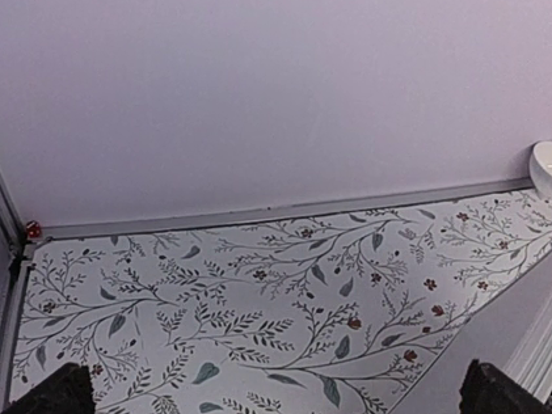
**Which has the larger distance to the camera, pixel [144, 236] or pixel [373, 350]?**
Pixel [144, 236].

**Checking: how far is pixel [241, 253] from my camera right now?**
~564 millimeters.

**distance from pixel [373, 350] to pixel [1, 138]?**
~507 millimeters.

**Okay, pixel [493, 392] versus pixel [91, 271]: which one's closer to the camera?**
Pixel [493, 392].

**Estimate the real-world distance between pixel [241, 253] and pixel [91, 271].**
~194 millimeters.

**What's the range from the camera to pixel [1, 138]?**
~479 millimeters.

